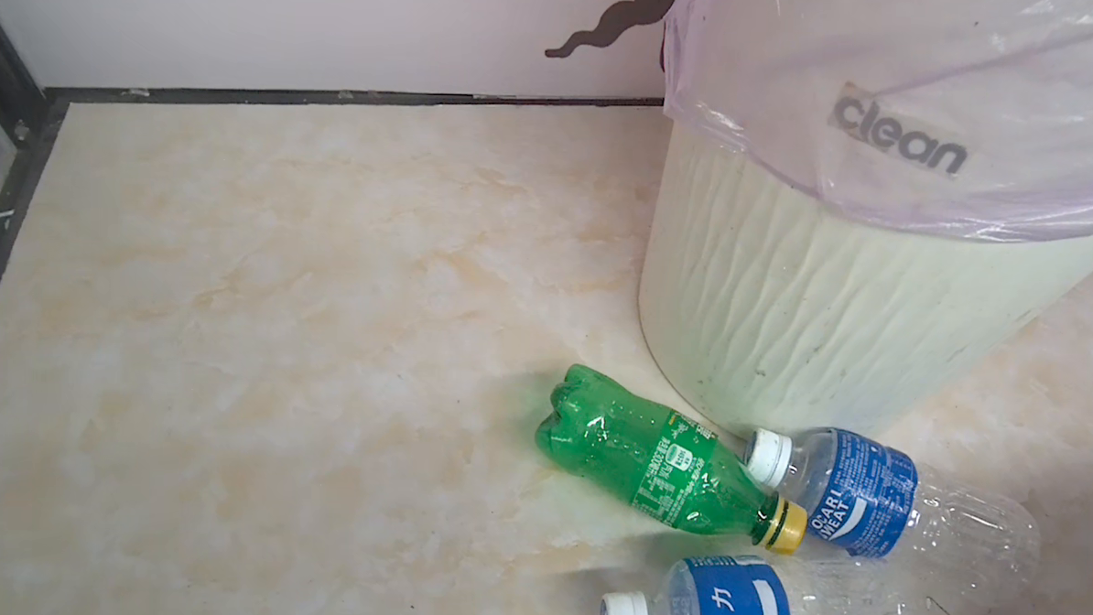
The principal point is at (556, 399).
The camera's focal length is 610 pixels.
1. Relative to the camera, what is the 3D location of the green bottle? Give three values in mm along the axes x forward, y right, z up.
[349, 31, -33]
